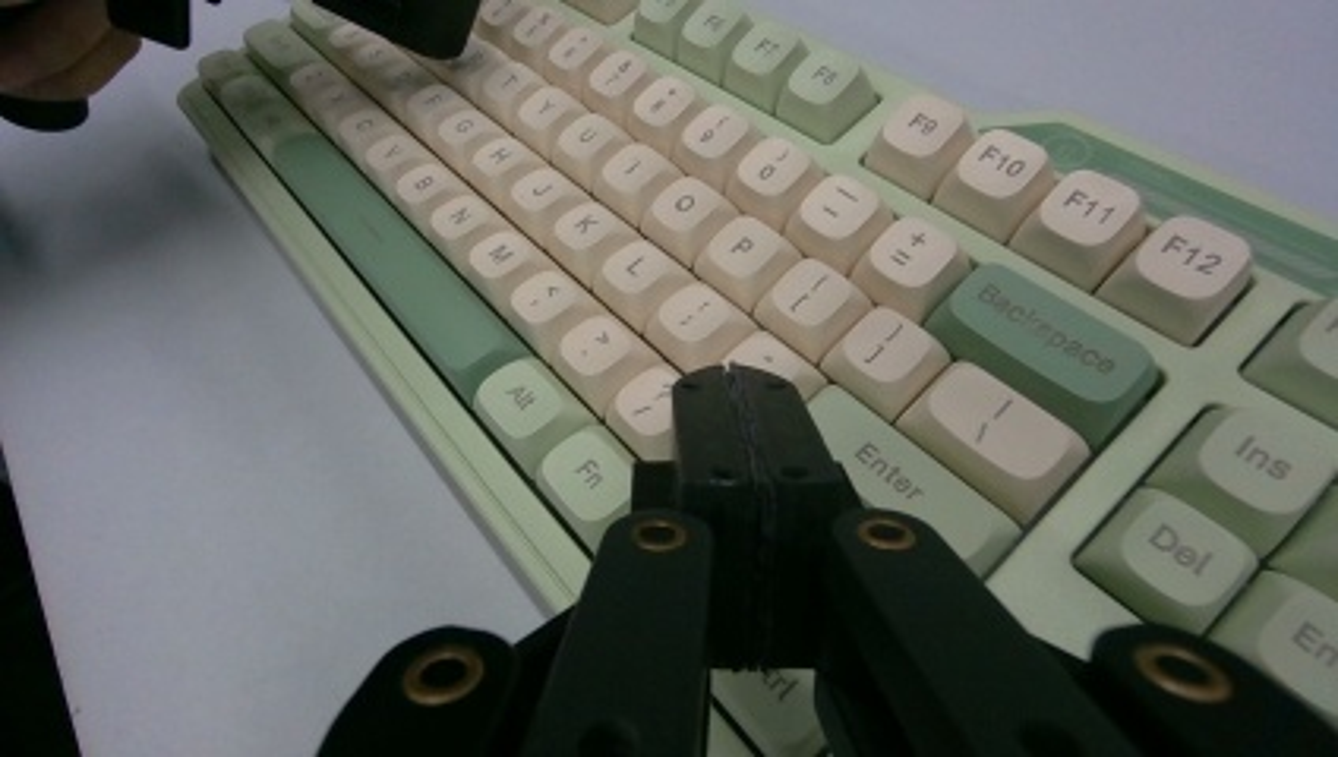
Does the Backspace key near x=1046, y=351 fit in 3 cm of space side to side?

Yes

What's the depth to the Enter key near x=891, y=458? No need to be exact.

Approximately 12 cm

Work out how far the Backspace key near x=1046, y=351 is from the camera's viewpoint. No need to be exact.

Approximately 12 cm

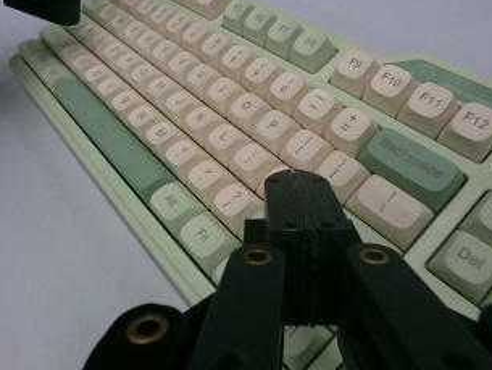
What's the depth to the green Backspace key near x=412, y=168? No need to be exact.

Approximately 13 cm

